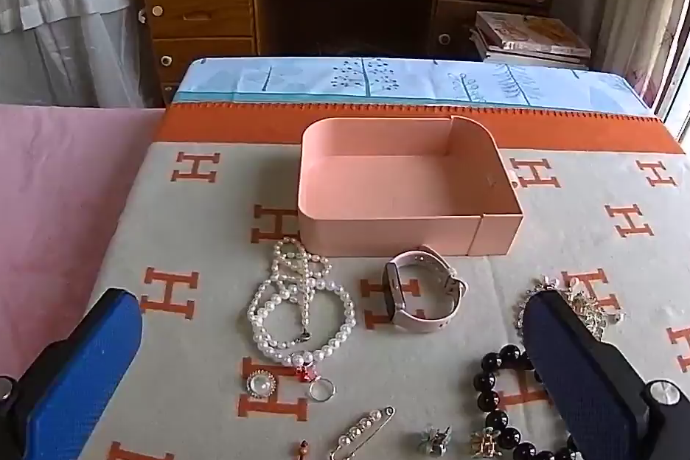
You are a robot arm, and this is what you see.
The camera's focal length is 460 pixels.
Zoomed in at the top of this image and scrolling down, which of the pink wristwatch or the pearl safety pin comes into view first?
the pink wristwatch

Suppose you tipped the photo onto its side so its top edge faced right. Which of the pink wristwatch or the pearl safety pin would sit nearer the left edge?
the pearl safety pin

